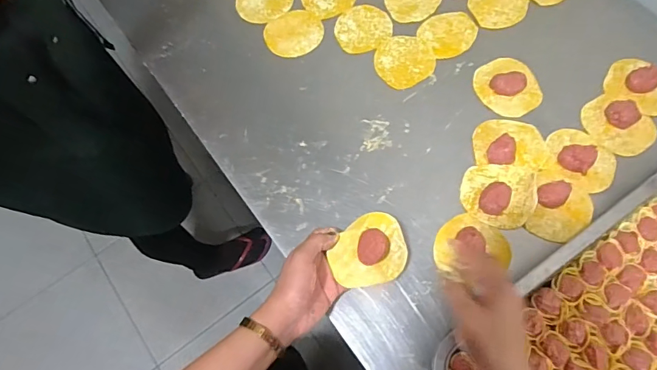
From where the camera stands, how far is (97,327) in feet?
4.774

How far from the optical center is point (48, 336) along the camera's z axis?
1388mm

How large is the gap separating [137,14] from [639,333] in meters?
0.733

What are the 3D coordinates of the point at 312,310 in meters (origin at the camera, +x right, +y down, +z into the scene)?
(-0.016, 0.128, 0.448)

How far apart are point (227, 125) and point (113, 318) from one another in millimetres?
1191

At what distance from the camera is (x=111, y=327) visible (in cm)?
147.2

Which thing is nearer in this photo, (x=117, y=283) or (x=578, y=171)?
(x=578, y=171)

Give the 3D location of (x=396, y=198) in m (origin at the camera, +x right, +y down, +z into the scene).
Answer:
(0.082, 0.016, 0.534)

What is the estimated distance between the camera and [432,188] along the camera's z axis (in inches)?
21.16

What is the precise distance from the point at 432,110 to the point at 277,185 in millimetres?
223

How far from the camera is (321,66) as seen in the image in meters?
0.607

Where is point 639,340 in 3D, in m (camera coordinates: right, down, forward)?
(0.306, 0.153, 0.433)

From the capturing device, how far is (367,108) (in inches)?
22.70

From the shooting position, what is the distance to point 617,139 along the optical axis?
541 millimetres

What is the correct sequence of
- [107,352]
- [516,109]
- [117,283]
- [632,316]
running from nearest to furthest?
1. [632,316]
2. [516,109]
3. [117,283]
4. [107,352]

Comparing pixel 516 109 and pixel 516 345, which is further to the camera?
pixel 516 109

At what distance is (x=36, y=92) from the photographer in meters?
0.551

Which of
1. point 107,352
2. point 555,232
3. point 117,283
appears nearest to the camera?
point 555,232

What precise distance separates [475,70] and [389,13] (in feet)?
0.489

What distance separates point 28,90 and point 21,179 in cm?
14.4

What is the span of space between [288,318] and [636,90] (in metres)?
0.518

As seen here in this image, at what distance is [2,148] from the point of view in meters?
0.567
